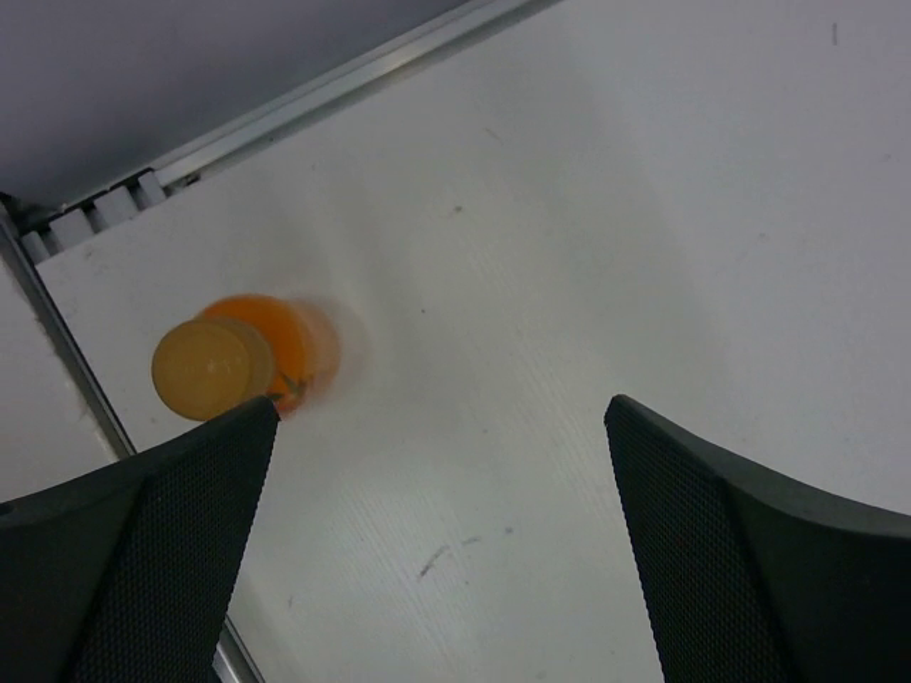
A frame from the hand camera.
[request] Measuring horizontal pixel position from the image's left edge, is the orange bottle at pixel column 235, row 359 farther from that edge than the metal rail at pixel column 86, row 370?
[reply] yes
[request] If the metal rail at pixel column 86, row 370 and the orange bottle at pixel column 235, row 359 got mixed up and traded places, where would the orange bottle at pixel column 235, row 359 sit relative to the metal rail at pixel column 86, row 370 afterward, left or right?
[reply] left
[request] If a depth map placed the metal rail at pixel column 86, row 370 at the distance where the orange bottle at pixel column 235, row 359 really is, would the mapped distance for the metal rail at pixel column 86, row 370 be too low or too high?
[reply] too low
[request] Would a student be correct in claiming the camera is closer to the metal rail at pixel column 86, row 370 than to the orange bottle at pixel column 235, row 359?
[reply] no
